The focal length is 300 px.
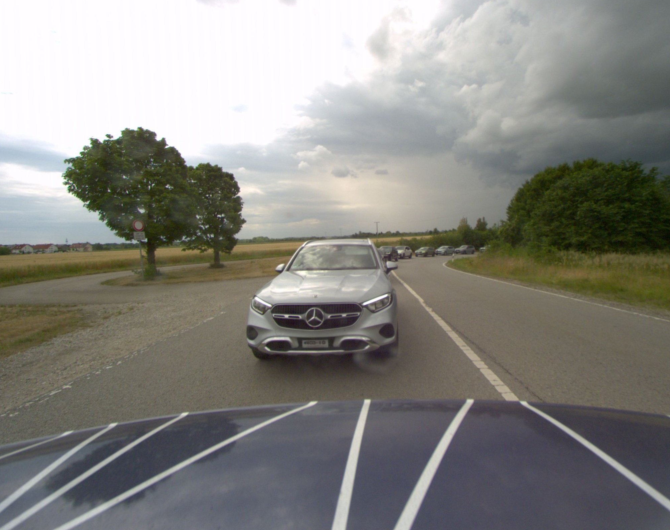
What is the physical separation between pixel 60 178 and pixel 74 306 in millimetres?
8680

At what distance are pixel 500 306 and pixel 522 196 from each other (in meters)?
27.3

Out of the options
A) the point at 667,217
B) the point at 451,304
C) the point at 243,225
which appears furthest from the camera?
the point at 243,225

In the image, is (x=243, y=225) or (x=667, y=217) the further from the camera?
(x=243, y=225)

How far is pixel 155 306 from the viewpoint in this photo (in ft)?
33.2

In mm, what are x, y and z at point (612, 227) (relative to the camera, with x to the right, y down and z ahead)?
(16491, -2190, 16163)

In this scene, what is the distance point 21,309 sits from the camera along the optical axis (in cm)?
1125

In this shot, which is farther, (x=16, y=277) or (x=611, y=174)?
(x=16, y=277)

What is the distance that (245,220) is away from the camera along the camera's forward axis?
26.5 m

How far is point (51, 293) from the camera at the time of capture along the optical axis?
15827 millimetres

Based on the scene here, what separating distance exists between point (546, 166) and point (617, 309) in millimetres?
27014

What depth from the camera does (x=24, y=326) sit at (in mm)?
8531

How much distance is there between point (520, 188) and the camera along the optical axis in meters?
28.6

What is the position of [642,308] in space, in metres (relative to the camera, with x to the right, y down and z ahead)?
(7.89, 1.13, 7.02)

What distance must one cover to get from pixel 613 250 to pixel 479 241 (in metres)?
52.5

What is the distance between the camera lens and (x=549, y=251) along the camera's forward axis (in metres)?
16.3

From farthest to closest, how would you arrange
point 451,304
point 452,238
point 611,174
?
point 452,238, point 611,174, point 451,304

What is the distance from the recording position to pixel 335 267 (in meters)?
6.77

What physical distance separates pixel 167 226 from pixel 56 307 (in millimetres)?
7729

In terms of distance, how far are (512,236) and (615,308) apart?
21.6m

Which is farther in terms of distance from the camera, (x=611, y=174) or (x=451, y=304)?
(x=611, y=174)

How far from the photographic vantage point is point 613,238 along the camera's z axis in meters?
16.0

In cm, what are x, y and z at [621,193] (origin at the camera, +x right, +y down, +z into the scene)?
(1691, -416, 1587)
